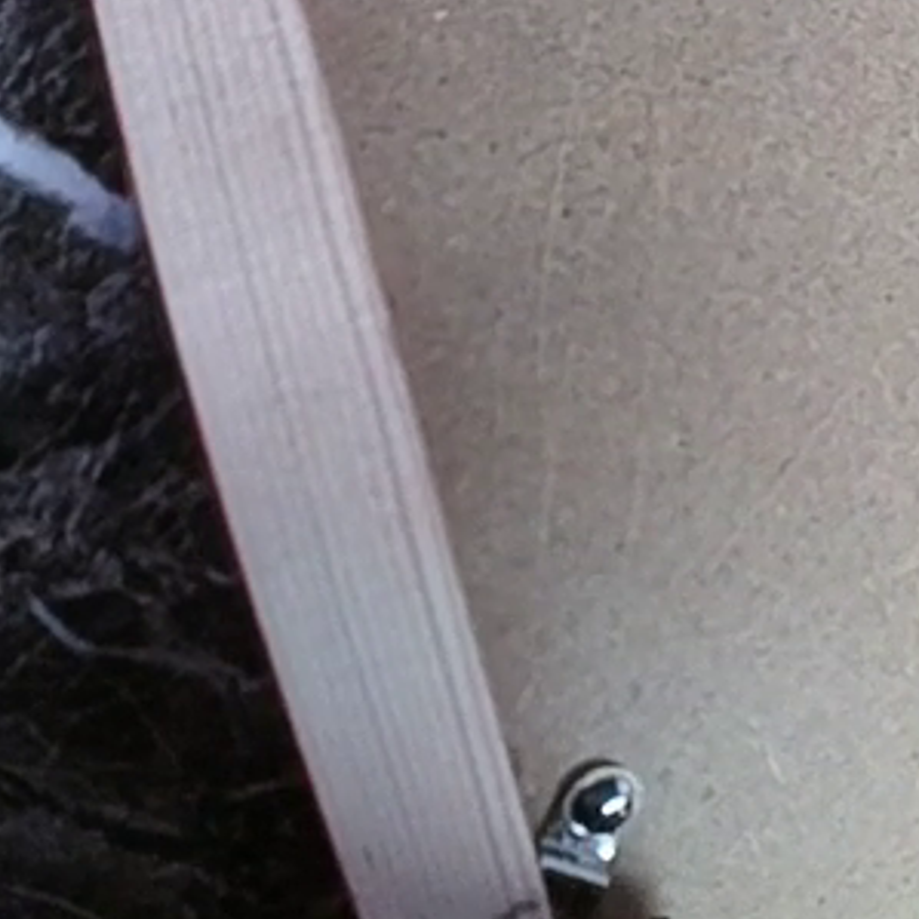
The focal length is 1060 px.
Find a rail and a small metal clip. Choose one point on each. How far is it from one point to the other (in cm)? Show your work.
Rail: at (278, 361), depth ≈ 7.8 cm
Small metal clip: at (591, 816), depth ≈ 9.9 cm
Difference across the image ≈ 5.1 cm
Depth difference = 9.9 - 7.8 = 2.1 cm
Straight-line distance = sqrt(difference across the image^2 + depth difference^2) = sqrt(5.1^2 + 2.1^2) = 5.5 cm
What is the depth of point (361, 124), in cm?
9.1
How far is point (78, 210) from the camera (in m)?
0.087
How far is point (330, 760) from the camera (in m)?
0.080
